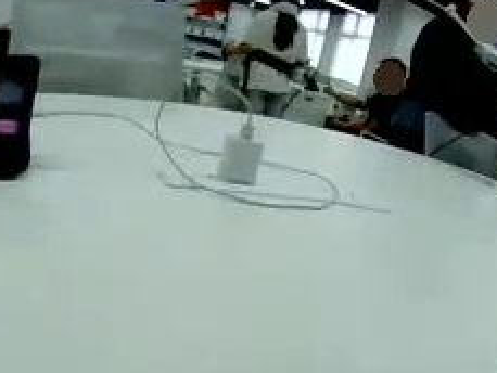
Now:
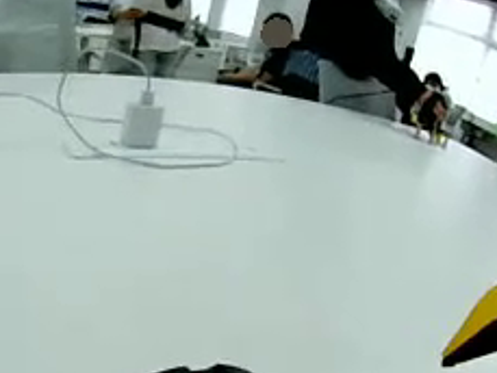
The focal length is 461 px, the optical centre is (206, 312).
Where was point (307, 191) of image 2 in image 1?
[404, 245]
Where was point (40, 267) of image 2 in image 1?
[112, 293]
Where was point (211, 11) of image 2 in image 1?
[322, 56]
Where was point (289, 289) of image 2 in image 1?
[374, 346]
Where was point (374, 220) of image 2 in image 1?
[470, 280]
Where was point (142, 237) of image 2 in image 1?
[225, 274]
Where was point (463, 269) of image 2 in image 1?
out of view
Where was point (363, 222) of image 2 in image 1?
[459, 282]
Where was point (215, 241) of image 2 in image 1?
[303, 287]
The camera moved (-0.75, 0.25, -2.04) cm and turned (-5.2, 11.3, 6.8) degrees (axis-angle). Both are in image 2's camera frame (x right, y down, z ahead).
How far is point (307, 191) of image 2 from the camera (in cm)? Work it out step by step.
Same point in image 1: (404, 245)
Lens distortion: too large to triangulate
Estimated depth: about 52.9 cm
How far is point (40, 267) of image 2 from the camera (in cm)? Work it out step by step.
Same point in image 1: (112, 293)
Lens distortion: too large to triangulate
Estimated depth: about 28.7 cm
